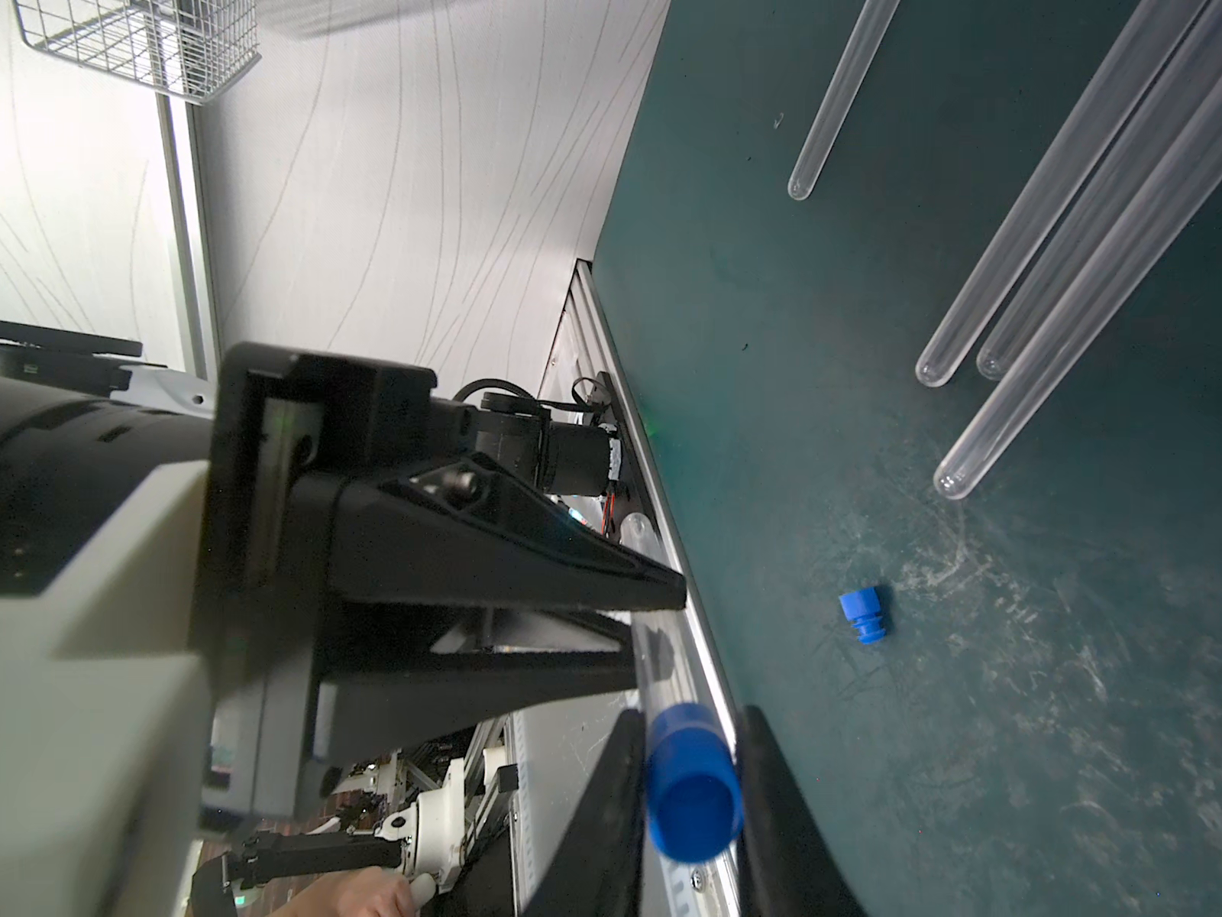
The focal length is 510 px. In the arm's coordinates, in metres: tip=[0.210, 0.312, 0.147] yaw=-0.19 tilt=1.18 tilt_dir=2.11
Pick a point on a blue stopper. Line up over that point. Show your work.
Blue stopper: pixel (690, 781)
Where the gripper would land: (1058, 691)
Error right in the image ≈ 0.018 m (as if seen from straight overhead; perspective puts the point's pixel left of the landing spot)
Error up in the image ≈ -0.002 m
Image right, in the arm's axes = (cos(yaw), sin(yaw)) = (cos(-0.19), sin(-0.19)) = (0.982, -0.189)
Image up, in the arm's axes = (-sin(yaw), cos(yaw)) = (0.189, 0.982)
Move = error right × image right + error up × image up = 0.018 × (0.982, -0.189) + (-0.002) × (0.189, 0.982) = (0.017, -0.005) m
Goal = tip + move = (0.210, 0.312) + (0.017, -0.005) = (0.227, 0.307) m
Distance to move = √(0.017² + (-0.005)²) = 0.018 m
Already lined up (within 0.02 m)? 0.018 < 0.02, so yes
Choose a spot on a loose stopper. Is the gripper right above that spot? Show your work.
Loose stopper: pixel (864, 612)
Where the gripper would land: (1058, 691)
Error right in the image ≈ -0.063 m
Error up in the image ≈ 0.022 m
Image right, in the arm's axes = (cos(yaw), sin(yaw)) = (cos(-0.19), sin(-0.19)) = (0.982, -0.189)
Image up, in the arm's axes = (-sin(yaw), cos(yaw)) = (0.189, 0.982)
Move = error right × image right + error up × image up = -0.063 × (0.982, -0.189) + 0.022 × (0.189, 0.982) = (-0.058, 0.034) m
Goal = tip + move = (0.210, 0.312) + (-0.058, 0.034) = (0.152, 0.346) m
Distance to move = √((-0.058)² + 0.034²) = 0.067 m
Lined up (within 0.02 m)? 0.067 ≥ 0.02, so no
